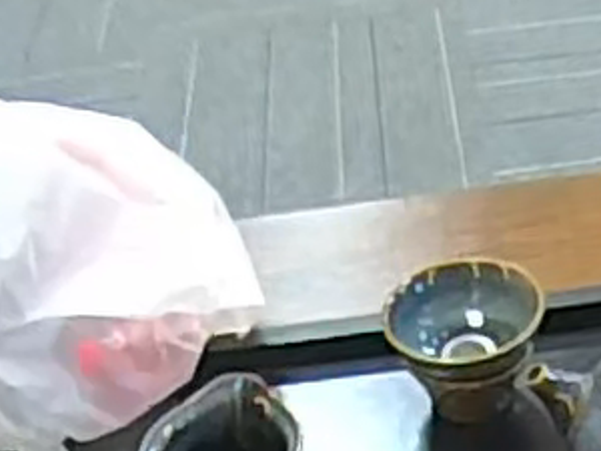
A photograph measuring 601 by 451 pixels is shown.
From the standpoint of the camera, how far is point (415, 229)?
79.4cm

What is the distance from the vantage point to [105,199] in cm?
68.2

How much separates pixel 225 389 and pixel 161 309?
10.8 centimetres

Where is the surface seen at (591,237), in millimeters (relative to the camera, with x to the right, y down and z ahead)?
(166, 7, 760)

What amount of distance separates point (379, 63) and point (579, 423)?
1.646m

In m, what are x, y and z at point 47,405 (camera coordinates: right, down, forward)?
(-0.118, 0.085, 0.642)

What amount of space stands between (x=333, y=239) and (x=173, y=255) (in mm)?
131

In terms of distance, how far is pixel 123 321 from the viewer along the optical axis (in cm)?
66.3

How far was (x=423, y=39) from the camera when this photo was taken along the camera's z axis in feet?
7.354

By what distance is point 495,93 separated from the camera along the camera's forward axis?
2065 mm

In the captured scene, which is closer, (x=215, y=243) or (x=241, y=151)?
(x=215, y=243)

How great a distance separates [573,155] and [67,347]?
1.395m

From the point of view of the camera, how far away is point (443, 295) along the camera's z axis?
648 mm

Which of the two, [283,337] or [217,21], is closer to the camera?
[283,337]

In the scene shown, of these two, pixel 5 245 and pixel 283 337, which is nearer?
pixel 5 245

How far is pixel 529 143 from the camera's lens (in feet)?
6.453

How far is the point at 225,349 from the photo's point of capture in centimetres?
70.2

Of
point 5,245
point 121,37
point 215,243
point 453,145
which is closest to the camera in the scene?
point 5,245

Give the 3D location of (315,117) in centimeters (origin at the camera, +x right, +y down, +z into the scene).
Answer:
(2.3, -16.5, 206.4)

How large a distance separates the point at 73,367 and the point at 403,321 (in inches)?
6.24

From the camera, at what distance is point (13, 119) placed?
0.679m

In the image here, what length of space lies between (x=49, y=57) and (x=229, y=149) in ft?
1.591

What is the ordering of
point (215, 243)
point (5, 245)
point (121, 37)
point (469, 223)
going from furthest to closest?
point (121, 37)
point (469, 223)
point (215, 243)
point (5, 245)
